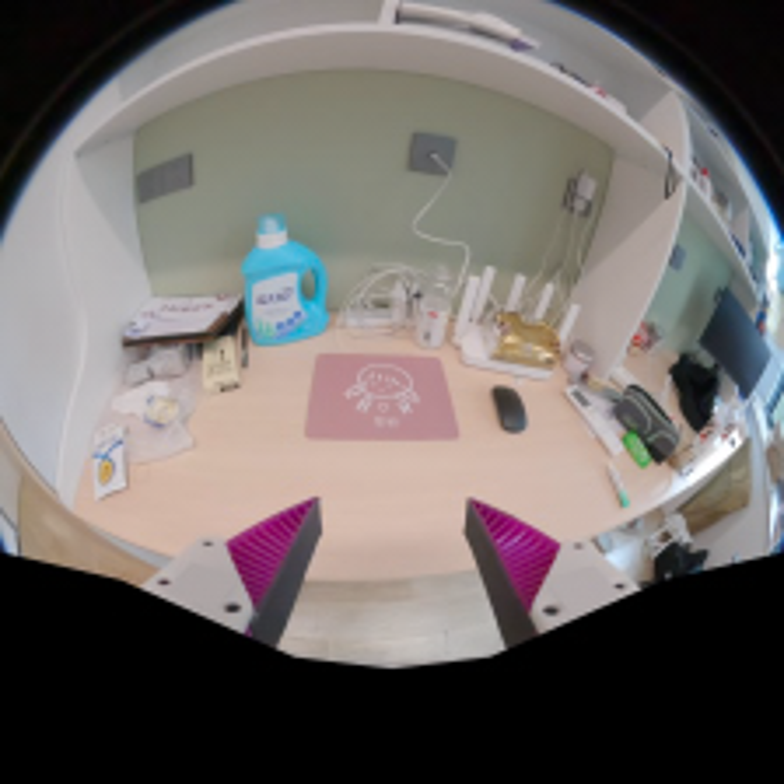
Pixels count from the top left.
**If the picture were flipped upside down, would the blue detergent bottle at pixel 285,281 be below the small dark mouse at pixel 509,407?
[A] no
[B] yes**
[B] yes

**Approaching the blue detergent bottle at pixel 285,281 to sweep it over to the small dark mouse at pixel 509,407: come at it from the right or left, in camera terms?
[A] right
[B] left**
[B] left

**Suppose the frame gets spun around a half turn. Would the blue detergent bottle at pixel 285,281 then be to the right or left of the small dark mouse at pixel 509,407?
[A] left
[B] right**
[B] right

